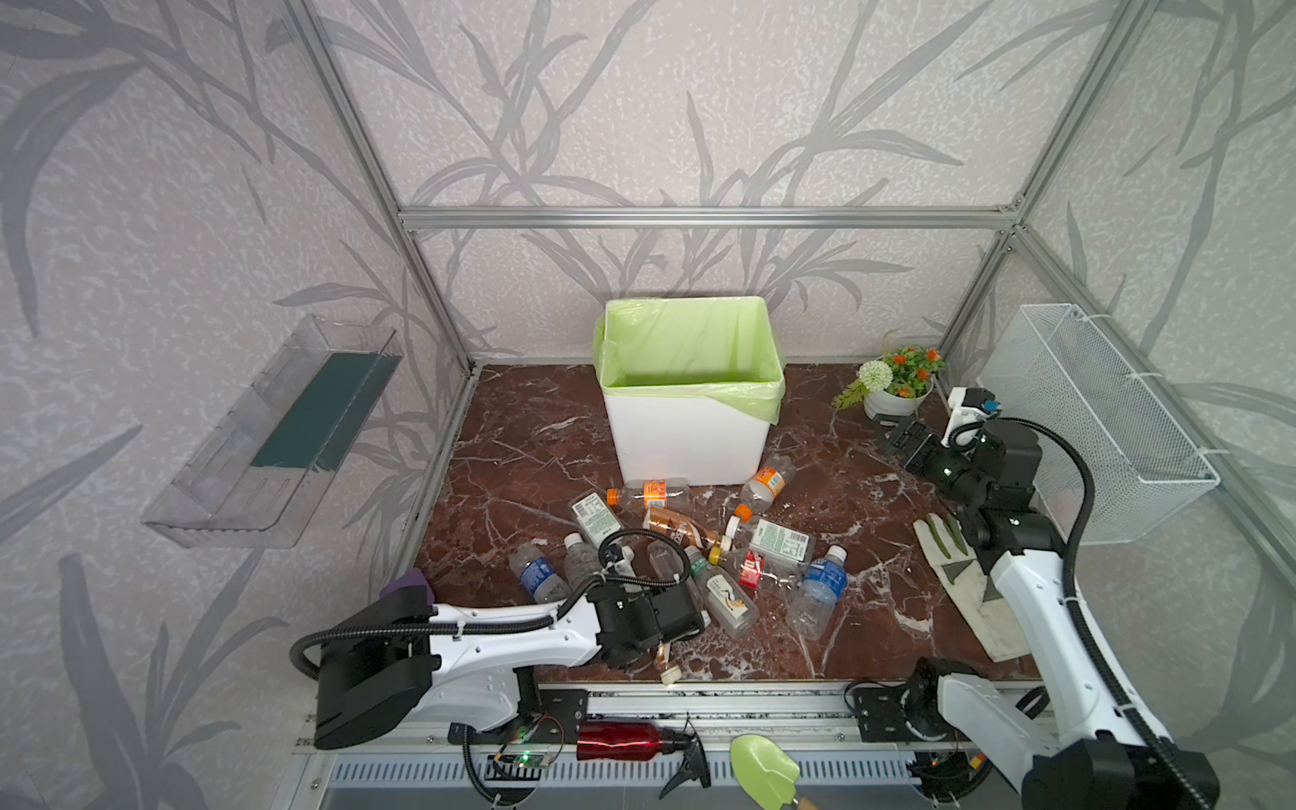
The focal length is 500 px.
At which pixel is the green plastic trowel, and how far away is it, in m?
(752, 756), 0.715 m
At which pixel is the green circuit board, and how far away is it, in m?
(536, 758), 0.716 m
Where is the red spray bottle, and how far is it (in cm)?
(607, 740), 68.5 cm
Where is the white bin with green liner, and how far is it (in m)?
(693, 387), 0.766 m
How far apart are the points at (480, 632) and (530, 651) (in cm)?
6.1
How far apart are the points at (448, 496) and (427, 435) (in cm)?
19.5
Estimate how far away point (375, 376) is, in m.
0.725
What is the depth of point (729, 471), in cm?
98.6
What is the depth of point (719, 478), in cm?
99.0
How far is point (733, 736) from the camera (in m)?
0.741
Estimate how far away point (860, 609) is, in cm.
86.0
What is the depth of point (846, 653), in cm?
81.7
